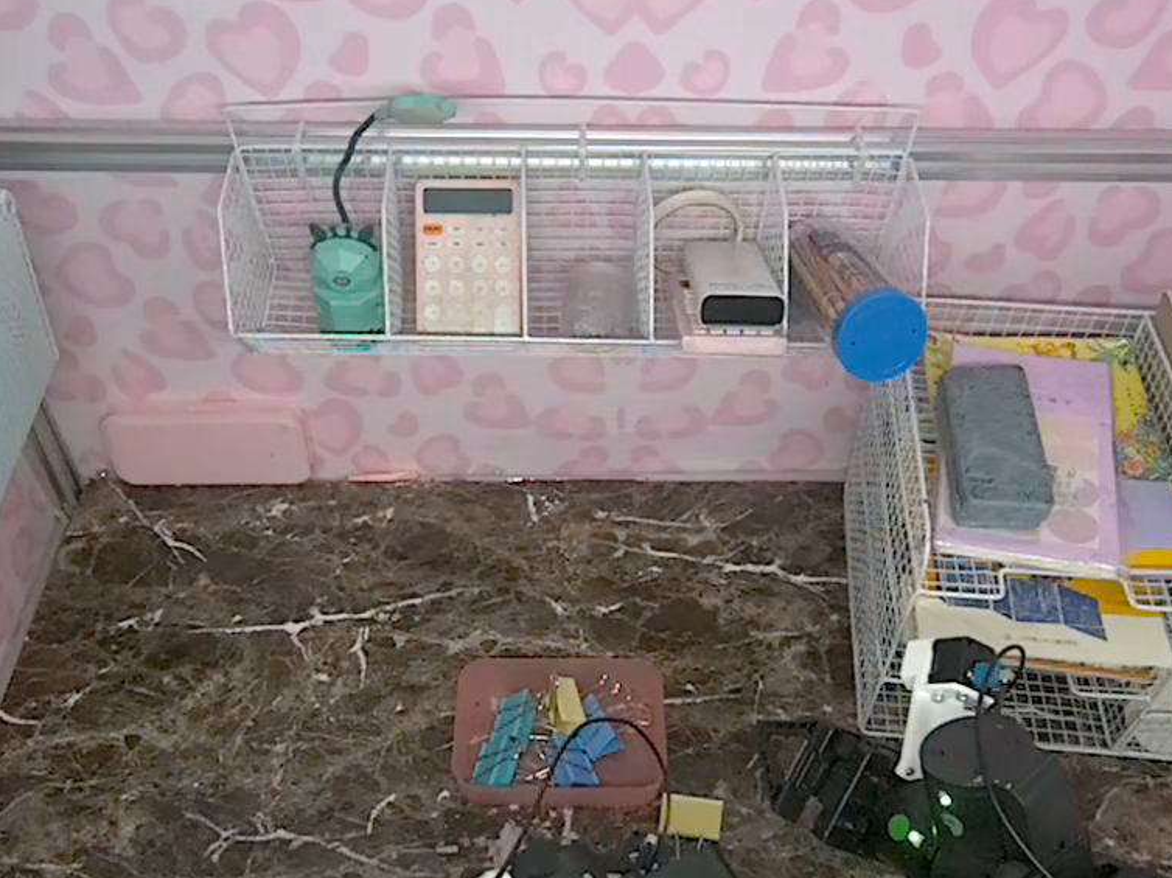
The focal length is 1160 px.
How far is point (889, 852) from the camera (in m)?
0.68
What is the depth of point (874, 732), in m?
1.03
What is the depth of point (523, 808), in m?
0.99
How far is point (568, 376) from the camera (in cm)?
117.8
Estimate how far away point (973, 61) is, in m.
0.94
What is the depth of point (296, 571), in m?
1.17
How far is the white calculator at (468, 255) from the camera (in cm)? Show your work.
Edge pixels: (468, 176), (468, 334)
Physical size ≈ 13.1 cm
Size in pixels = 334 − 176 = 158 px
Depth = focal length × physical size ÷ size in pixels = 1160 × 13.1 ÷ 158 = 96.2 cm
